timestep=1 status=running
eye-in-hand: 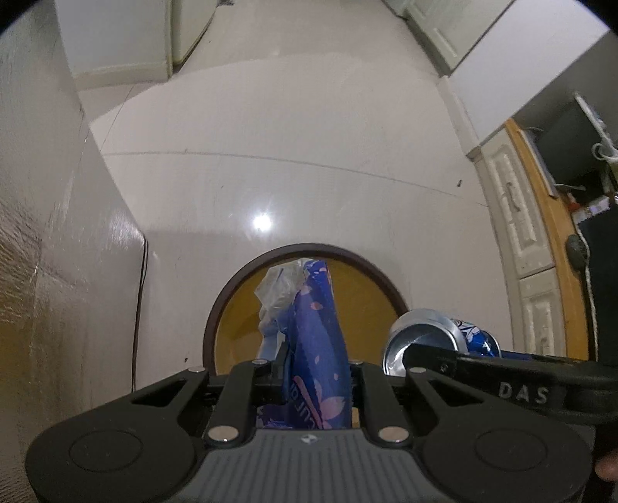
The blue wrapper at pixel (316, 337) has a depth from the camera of 108 mm.
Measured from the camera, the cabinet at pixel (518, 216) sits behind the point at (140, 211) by 173 mm.
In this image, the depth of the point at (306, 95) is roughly 753 mm.
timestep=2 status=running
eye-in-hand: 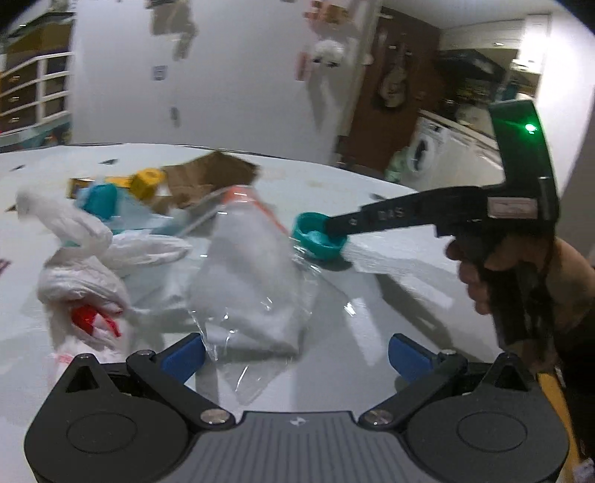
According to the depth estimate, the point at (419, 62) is 2131 mm from the camera.
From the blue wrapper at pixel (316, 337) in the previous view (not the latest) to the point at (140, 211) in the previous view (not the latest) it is 592 mm.
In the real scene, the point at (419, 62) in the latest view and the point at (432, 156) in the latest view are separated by 1224 mm, point to point.
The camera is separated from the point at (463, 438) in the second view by 46 mm.
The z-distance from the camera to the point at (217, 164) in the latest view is 247 mm.
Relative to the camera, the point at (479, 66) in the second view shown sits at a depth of 1524 mm.
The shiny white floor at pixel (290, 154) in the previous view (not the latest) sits 676 mm from the camera.
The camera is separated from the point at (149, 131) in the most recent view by 858 mm.
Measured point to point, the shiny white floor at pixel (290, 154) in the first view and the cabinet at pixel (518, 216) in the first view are 712 mm apart.
